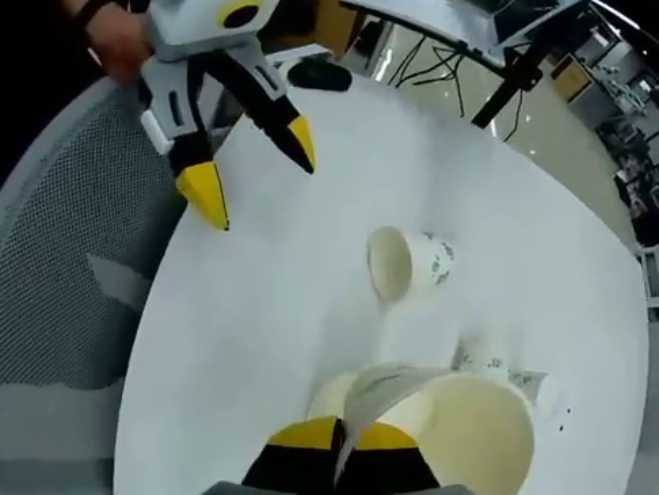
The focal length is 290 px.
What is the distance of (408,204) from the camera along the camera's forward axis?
0.351m

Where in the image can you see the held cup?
[468,426]

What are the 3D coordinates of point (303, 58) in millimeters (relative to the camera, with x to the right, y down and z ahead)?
(-50, -339, 427)

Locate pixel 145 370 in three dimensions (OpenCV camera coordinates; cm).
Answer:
(-18.4, 11.5, 21.9)

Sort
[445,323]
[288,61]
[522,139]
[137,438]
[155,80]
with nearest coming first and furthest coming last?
[155,80] → [137,438] → [445,323] → [288,61] → [522,139]

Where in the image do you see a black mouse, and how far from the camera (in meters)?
[319,73], 0.388 meters

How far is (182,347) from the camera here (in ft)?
0.779

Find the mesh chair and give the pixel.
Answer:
(41, 284)

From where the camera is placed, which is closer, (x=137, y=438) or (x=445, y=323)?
(x=137, y=438)

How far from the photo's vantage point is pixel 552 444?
0.263 meters

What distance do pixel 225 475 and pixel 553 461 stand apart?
0.491 m

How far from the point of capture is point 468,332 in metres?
0.303

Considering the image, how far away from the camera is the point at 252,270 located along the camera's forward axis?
0.281m

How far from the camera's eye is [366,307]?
29.0 cm

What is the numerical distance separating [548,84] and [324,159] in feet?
14.962

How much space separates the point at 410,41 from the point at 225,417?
2.760 m

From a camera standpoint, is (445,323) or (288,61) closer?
(445,323)

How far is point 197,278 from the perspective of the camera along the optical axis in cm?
26.5

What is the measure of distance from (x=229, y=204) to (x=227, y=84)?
0.136 metres

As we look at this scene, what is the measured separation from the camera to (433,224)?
1.142ft
